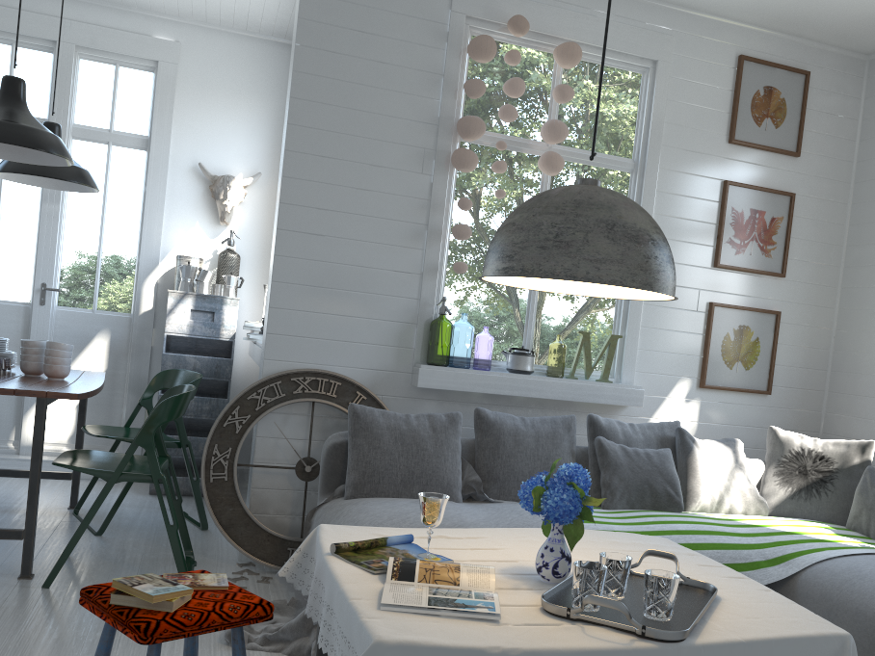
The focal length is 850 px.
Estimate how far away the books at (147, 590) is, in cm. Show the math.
Endpoints: (112, 581), (192, 592)
Physical size ≈ 23.0 cm
Apparent size = sqrt((192 - 112)^2 + (592 - 581)^2) = 81 px
Distance from the camera = focal length * physical size / apparent size = 850 * 23.0 / 81 = 241.4 cm
